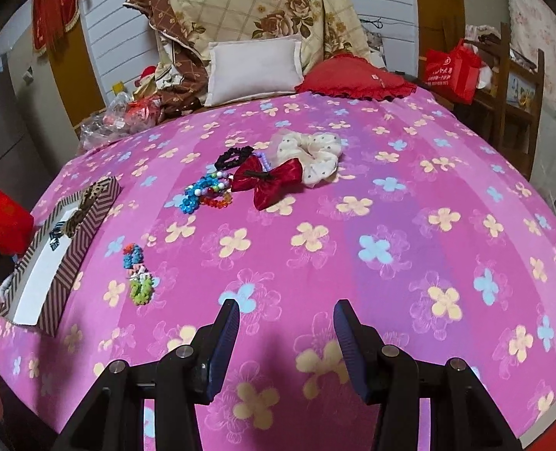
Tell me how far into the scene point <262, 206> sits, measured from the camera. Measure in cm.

~29 centimeters

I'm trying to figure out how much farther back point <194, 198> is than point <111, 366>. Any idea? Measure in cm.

~25 centimeters

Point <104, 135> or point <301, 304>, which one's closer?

point <301, 304>

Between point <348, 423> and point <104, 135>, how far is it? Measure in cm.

~117 centimeters

